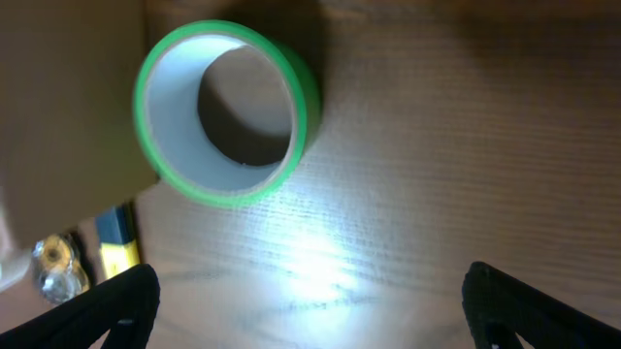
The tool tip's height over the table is 11.2 centimeters.
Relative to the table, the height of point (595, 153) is 0.0 centimeters.
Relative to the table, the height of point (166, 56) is 4.0 centimeters.
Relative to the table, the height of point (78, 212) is 5.9 centimeters.
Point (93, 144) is 4.5 centimeters above the table.
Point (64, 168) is 6.2 centimeters above the table.
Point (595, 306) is 0.0 centimeters above the table.
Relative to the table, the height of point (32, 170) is 7.6 centimeters.
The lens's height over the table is 19.1 centimeters.
